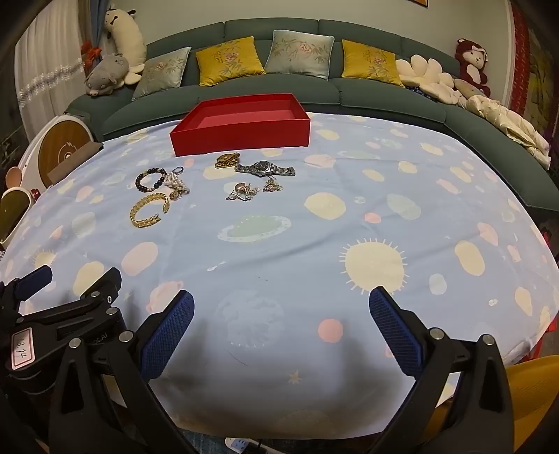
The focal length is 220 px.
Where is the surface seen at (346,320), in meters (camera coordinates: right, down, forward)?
(0.051, 0.072, 0.148)

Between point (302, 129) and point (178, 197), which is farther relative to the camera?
point (302, 129)

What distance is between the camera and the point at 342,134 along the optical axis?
0.391 meters

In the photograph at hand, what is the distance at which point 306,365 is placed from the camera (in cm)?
12.5

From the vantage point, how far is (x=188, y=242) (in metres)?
0.206

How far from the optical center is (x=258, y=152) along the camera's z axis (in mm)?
335

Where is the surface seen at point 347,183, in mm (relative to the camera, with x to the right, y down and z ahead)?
(90, -57, 271)

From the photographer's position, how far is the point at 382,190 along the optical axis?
261 millimetres

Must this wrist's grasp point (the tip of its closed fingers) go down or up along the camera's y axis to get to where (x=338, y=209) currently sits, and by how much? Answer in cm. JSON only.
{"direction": "up", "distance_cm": 5.6}

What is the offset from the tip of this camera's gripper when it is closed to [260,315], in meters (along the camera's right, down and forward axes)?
(-0.016, 0.031, 0.024)

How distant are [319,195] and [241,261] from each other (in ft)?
0.409

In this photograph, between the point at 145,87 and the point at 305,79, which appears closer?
the point at 305,79

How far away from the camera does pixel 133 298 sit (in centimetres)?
15.7

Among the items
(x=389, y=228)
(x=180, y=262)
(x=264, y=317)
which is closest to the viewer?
(x=264, y=317)

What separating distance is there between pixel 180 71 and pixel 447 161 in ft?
5.099

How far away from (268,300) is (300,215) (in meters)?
0.101

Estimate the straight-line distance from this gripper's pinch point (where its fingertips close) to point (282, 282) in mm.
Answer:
45

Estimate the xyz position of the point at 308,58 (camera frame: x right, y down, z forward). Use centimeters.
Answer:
(18.0, -104.9, 102.9)

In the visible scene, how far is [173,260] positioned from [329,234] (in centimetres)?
15.6

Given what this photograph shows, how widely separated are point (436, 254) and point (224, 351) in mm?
222

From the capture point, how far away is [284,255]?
0.632ft

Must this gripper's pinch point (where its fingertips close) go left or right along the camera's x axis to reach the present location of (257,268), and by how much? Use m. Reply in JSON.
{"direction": "left", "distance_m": 0.020}

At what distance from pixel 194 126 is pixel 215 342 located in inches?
17.76

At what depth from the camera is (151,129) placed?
468 millimetres

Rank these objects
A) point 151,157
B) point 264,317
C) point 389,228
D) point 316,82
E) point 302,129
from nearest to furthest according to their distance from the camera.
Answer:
point 264,317 → point 389,228 → point 302,129 → point 151,157 → point 316,82

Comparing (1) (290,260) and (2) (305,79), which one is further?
(2) (305,79)

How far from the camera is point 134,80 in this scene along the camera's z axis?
103.5cm
